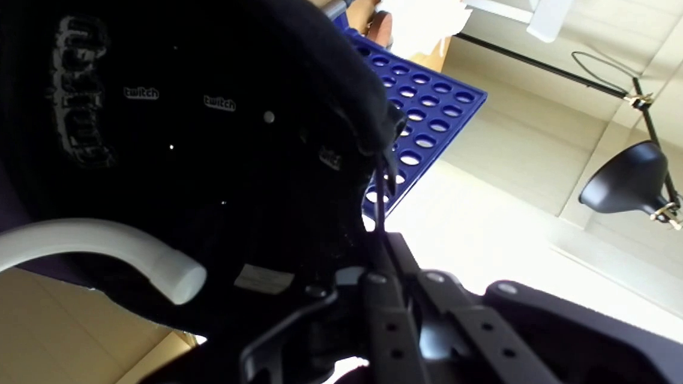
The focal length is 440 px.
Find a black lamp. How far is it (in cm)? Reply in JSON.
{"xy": [622, 189], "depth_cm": 101.5}
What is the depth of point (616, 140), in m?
1.53
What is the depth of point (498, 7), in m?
1.40
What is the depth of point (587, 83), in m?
1.46
